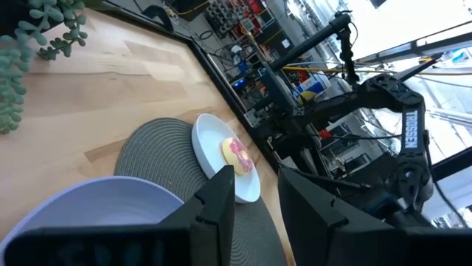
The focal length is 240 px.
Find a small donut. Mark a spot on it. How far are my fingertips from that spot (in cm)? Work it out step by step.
Where the fingertips would meet: pixel (260, 177), depth ≈ 11.0 cm
Small donut: pixel (233, 148), depth ≈ 46.8 cm
Forward = object depth - fingertip depth = 46.8 - 11.0 = 35.8 cm
Right of the fingertips ≈ -1.9 cm
Down from the fingertips ≈ 0.7 cm
Straight-line distance = √(forward² + right² + down²) = √(35.8² + (-1.9)² + 0.7²) = 35.9 cm
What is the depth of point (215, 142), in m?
0.468
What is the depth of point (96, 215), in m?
0.184
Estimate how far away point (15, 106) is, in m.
0.187
